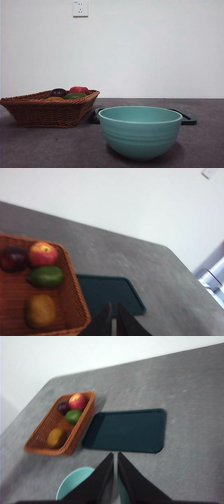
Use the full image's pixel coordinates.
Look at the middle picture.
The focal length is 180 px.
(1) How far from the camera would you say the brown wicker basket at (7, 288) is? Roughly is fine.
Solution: I'd estimate 0.41 m.
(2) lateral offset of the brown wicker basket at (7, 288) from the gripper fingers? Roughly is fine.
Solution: Around 0.24 m left.
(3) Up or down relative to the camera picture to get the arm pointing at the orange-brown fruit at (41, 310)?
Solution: Move down in the image.
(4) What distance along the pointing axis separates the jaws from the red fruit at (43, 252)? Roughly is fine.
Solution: I'd say 0.33 m.
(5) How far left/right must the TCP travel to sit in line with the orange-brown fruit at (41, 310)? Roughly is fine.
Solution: Around 0.14 m left.
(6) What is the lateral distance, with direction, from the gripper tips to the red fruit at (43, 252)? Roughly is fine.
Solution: Just about 0.18 m left.
